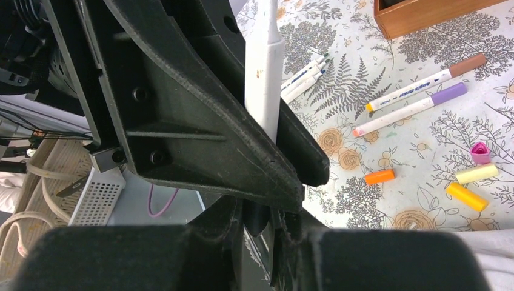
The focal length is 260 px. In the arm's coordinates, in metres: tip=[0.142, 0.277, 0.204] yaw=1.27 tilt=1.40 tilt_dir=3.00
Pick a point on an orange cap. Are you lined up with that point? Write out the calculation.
Orange cap: pixel (382, 176)
Where the gripper would land if lowered straight down: (257, 179)
Error right in the image ~ 0.014 m
Error up in the image ~ 0.050 m
Image right, in the arm's axes = (cos(yaw), sin(yaw)) = (cos(1.27), sin(1.27)) = (0.296, 0.955)
Image up, in the arm's axes = (-sin(yaw), cos(yaw)) = (-0.955, 0.296)
Move = error right * image right + error up * image up = 0.014 * (0.296, 0.955) + 0.050 * (-0.955, 0.296) = (-0.044, 0.028) m
Target = tip + move = (0.142, 0.277) + (-0.044, 0.028) = (0.098, 0.305) m
Distance to move = sqrt((-0.044)**2 + 0.028**2) = 0.052 m
Lined up (within 0.02 m)? 0.052 >= 0.02, so no
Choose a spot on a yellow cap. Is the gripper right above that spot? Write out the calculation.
Yellow cap: pixel (456, 190)
Where the gripper would land if lowered straight down: (257, 179)
Error right in the image ~ 0.075 m
Error up in the image ~ 0.021 m (as if seen from straight overhead; perspective puts the point's pixel below the landing spot)
Image right, in the arm's axes = (cos(yaw), sin(yaw)) = (cos(1.27), sin(1.27)) = (0.296, 0.955)
Image up, in the arm's axes = (-sin(yaw), cos(yaw)) = (-0.955, 0.296)
Move = error right * image right + error up * image up = 0.075 * (0.296, 0.955) + 0.021 * (-0.955, 0.296) = (0.002, 0.078) m
Target = tip + move = (0.142, 0.277) + (0.002, 0.078) = (0.144, 0.355) m
Distance to move = sqrt(0.002**2 + 0.078**2) = 0.078 m
Lined up (within 0.02 m)? 0.078 >= 0.02, so no
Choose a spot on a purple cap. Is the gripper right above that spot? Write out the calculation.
Purple cap: pixel (457, 90)
Where the gripper would land if lowered straight down: (257, 179)
Error right in the image ~ 0.104 m
Error up in the image ~ 0.123 m
Image right, in the arm's axes = (cos(yaw), sin(yaw)) = (cos(1.27), sin(1.27)) = (0.296, 0.955)
Image up, in the arm's axes = (-sin(yaw), cos(yaw)) = (-0.955, 0.296)
Move = error right * image right + error up * image up = 0.104 * (0.296, 0.955) + 0.123 * (-0.955, 0.296) = (-0.087, 0.136) m
Target = tip + move = (0.142, 0.277) + (-0.087, 0.136) = (0.055, 0.413) m
Distance to move = sqrt((-0.087)**2 + 0.136**2) = 0.161 m
Lined up (within 0.02 m)? 0.161 >= 0.02, so no
